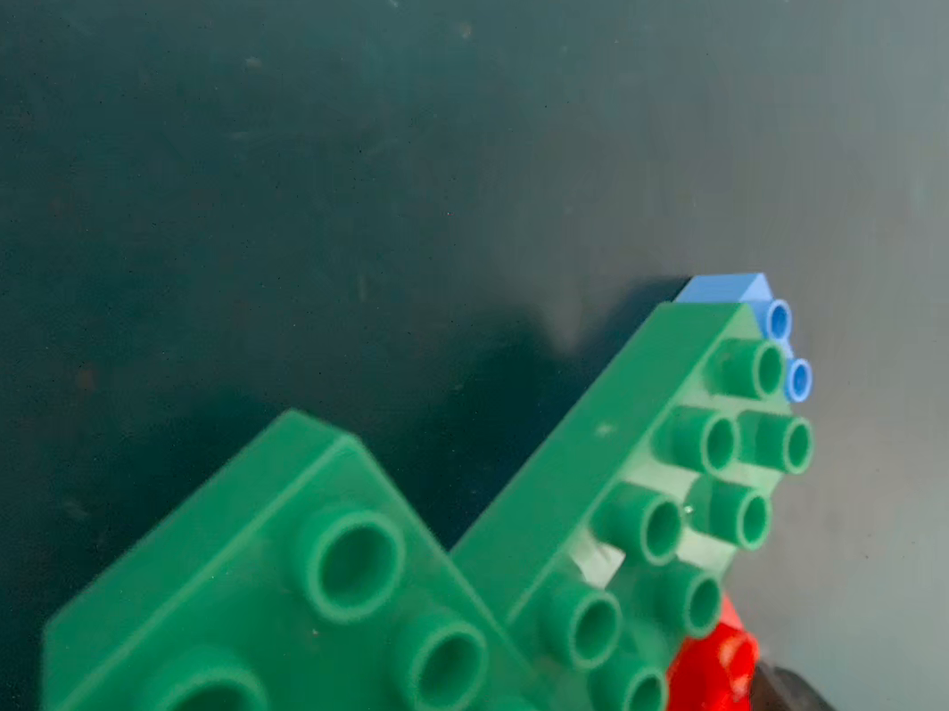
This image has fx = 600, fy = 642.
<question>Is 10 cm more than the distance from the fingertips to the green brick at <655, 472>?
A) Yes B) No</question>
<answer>A) Yes</answer>
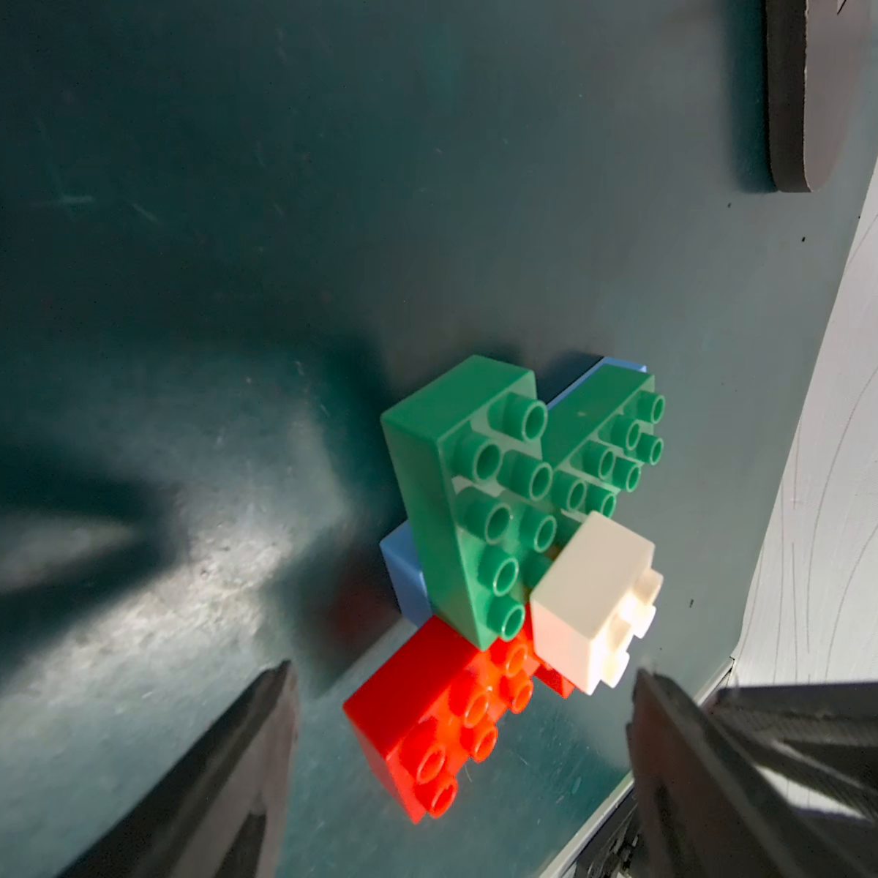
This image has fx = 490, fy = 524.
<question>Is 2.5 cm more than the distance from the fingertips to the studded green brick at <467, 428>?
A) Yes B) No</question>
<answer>B) No</answer>
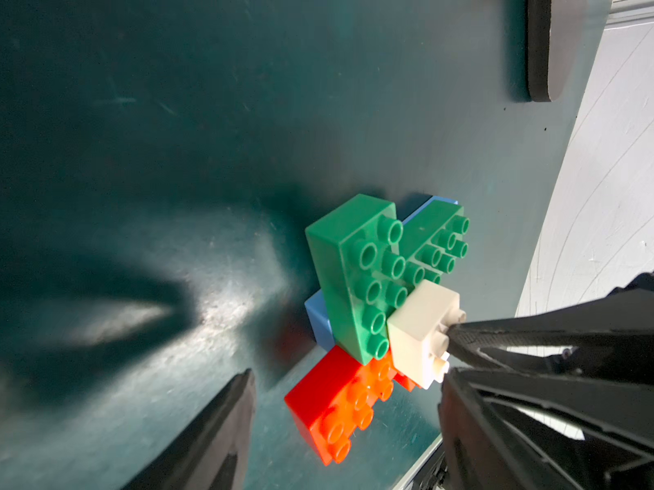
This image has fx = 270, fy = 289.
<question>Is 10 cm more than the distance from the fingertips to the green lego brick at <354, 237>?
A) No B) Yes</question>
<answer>B) Yes</answer>
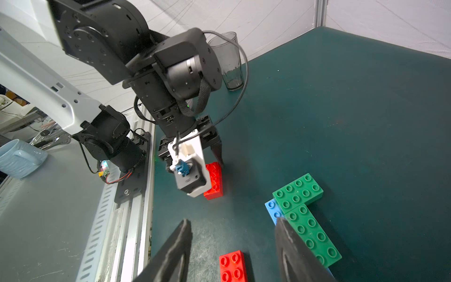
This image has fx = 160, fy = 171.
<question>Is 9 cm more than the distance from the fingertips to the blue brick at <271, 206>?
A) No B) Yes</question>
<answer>A) No</answer>
